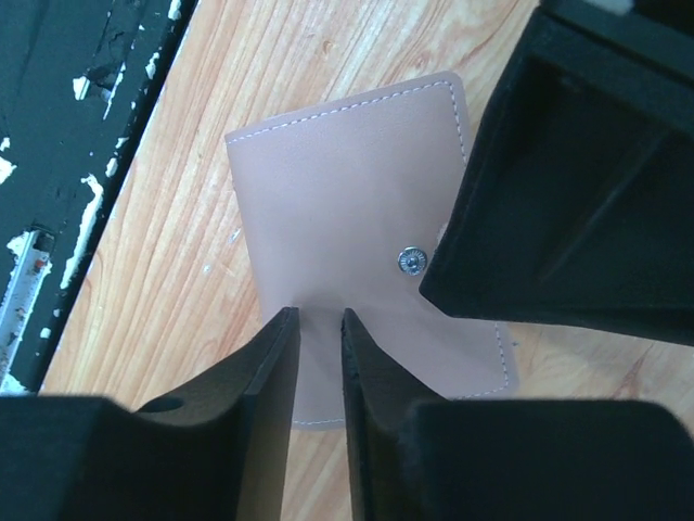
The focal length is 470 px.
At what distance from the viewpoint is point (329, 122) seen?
0.517ft

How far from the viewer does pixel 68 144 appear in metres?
0.161

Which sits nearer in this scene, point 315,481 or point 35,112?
point 35,112

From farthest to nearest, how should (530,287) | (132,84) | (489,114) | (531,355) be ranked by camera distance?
(531,355) > (132,84) > (530,287) > (489,114)

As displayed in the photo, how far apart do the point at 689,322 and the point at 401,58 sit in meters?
0.114

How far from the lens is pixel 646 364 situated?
17.7 cm

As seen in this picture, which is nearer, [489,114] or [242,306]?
[489,114]

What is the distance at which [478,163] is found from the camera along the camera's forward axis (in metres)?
0.090

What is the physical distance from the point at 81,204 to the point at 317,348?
0.101 meters

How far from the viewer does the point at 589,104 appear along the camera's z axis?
76 mm

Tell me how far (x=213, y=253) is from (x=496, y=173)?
4.35 inches

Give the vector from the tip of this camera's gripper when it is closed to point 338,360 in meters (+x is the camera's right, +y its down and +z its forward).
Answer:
(0.006, 0.019, 0.027)

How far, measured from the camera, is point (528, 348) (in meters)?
0.176

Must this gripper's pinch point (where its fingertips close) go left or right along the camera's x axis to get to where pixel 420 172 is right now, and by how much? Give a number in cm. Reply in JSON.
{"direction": "right", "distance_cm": 3.4}

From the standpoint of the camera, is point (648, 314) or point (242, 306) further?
point (242, 306)

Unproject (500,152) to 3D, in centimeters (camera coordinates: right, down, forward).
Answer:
(2.9, -2.0, 8.7)

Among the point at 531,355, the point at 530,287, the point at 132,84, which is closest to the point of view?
the point at 530,287

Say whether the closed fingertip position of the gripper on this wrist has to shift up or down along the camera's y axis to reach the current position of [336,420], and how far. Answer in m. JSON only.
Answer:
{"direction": "down", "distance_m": 0.044}

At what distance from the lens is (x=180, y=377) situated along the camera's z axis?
0.180m

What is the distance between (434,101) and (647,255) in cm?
9.2

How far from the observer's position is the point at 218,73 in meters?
0.155

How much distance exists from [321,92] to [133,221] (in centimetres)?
8.1

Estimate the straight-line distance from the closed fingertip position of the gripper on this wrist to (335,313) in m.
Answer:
0.023

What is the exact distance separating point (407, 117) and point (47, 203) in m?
0.132

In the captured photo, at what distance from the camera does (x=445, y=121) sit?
6.13 inches

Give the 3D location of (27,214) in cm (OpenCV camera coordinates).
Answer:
(-11.7, -1.7, 16.7)

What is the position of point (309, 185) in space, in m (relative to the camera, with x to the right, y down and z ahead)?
(-0.013, -0.026, 0.162)
